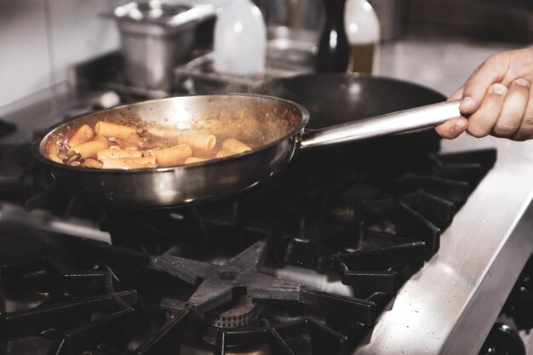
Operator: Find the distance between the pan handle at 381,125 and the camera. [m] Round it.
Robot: 1.06 m
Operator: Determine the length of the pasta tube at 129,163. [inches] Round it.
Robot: 2 in
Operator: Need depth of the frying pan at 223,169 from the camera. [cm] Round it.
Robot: 99 cm
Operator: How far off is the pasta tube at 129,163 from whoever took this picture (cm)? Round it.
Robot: 106 cm
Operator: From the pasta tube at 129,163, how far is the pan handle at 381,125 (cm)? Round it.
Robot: 26 cm
